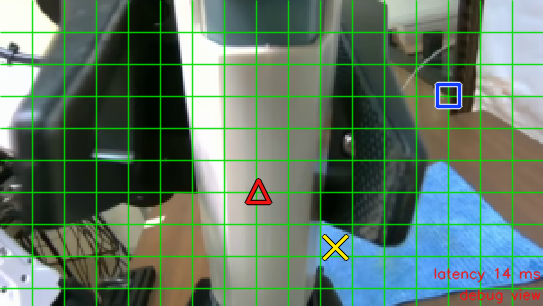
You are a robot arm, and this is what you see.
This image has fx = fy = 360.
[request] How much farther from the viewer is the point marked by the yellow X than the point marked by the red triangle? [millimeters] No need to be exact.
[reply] approximately 508 mm
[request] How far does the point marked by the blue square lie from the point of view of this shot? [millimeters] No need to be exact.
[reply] approximately 1036 mm
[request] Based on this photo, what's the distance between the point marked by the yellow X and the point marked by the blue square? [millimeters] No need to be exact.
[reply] approximately 685 mm
